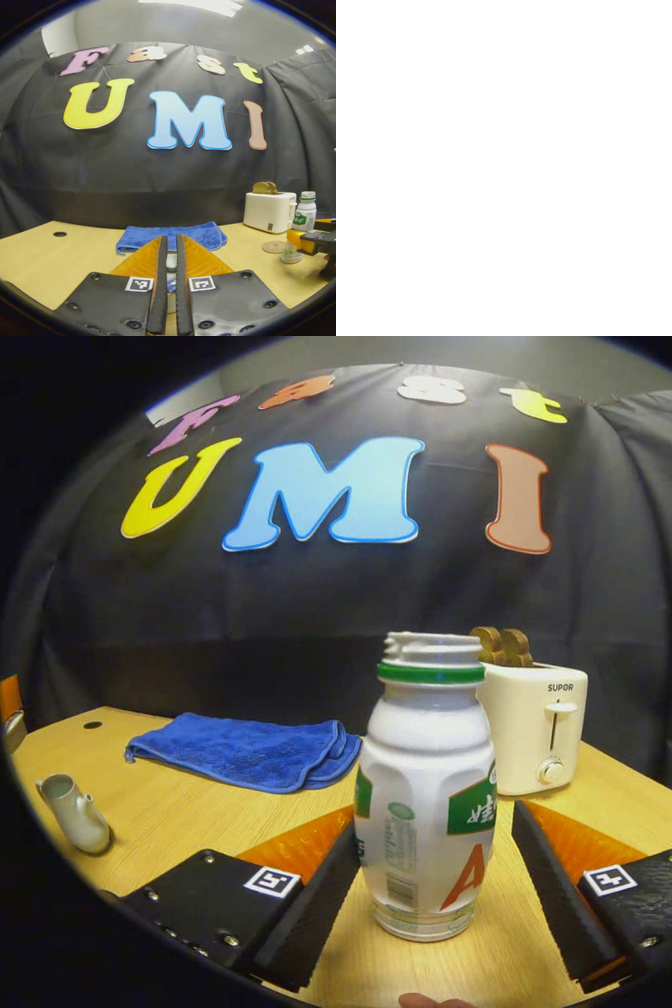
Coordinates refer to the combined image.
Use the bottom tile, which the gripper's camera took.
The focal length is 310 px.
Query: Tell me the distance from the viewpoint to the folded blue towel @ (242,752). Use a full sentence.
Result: The folded blue towel @ (242,752) is at a depth of 37 cm.
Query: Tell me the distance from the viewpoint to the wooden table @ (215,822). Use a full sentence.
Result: The wooden table @ (215,822) is at a depth of 26 cm.
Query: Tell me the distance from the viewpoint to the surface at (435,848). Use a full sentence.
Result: The surface at (435,848) is at a depth of 8 cm.
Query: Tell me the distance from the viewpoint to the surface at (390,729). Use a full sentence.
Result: The surface at (390,729) is at a depth of 9 cm.
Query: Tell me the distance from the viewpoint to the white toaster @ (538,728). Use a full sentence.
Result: The white toaster @ (538,728) is at a depth of 24 cm.
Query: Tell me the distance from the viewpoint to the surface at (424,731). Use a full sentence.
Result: The surface at (424,731) is at a depth of 9 cm.
